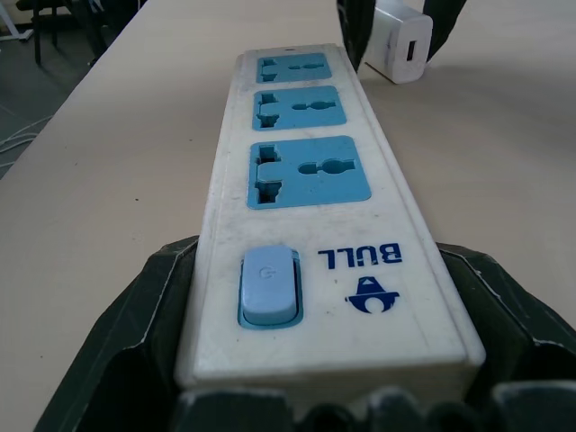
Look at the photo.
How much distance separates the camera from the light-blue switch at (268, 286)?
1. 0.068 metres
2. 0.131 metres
1
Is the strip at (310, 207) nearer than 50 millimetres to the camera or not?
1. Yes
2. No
2
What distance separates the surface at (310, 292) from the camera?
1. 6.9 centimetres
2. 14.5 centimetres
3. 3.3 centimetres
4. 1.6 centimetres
1
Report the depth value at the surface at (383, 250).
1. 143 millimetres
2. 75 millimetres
2
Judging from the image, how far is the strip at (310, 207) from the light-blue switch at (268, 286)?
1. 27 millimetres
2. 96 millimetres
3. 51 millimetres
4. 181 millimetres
1
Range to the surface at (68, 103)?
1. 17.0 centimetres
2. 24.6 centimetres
2
